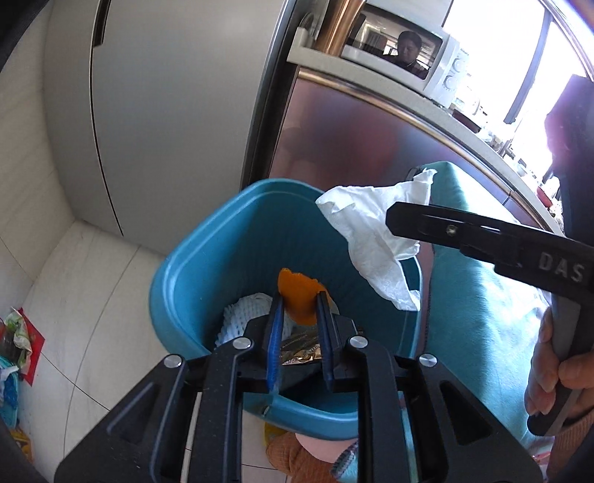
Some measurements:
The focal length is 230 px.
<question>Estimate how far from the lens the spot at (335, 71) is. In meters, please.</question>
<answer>About 0.383 meters.</answer>
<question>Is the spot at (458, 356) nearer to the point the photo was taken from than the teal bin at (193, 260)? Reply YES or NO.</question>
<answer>YES</answer>
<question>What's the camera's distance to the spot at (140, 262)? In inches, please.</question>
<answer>Maybe 30.9 inches.</answer>
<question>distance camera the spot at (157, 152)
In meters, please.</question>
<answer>That's 0.472 meters.</answer>
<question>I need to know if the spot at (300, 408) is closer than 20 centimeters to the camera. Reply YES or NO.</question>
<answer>YES</answer>
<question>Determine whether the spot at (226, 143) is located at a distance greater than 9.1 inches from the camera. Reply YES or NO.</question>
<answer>YES</answer>
